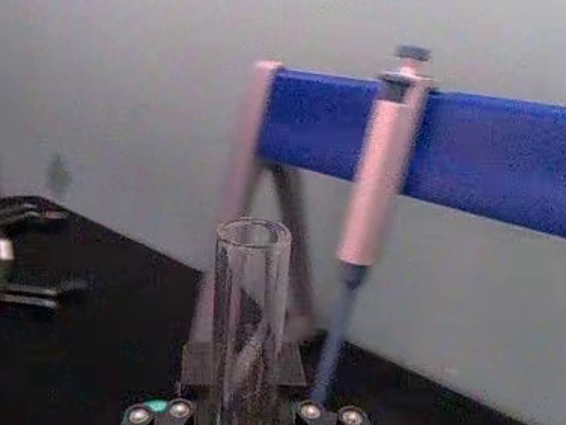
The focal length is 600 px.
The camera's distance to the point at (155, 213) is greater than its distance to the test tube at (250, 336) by 24.8 inches.
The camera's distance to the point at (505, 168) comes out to 13.8 inches.
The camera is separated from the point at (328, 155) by 16.5 inches.
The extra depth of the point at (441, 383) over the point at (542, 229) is 8.5 inches.
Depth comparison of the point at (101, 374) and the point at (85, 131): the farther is the point at (85, 131).
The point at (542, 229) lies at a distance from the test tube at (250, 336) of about 10.0 inches.
